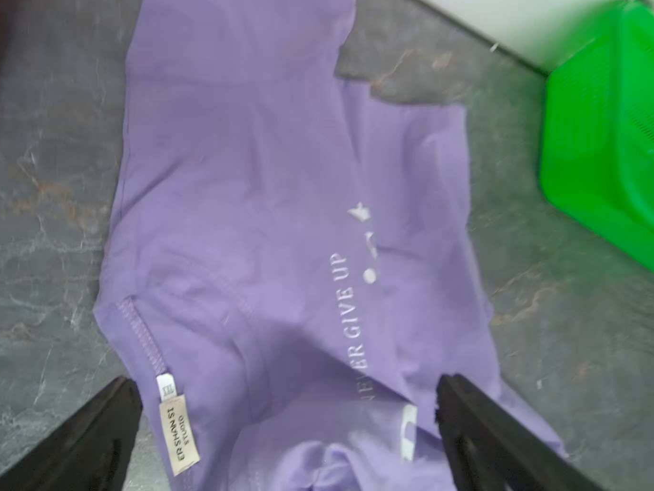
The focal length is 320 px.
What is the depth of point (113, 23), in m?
0.24
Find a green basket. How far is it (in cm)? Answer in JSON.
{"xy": [643, 152], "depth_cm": 52.8}
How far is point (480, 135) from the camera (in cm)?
38.8
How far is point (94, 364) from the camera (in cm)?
20.6
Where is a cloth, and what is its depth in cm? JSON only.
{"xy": [291, 281], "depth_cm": 26.6}
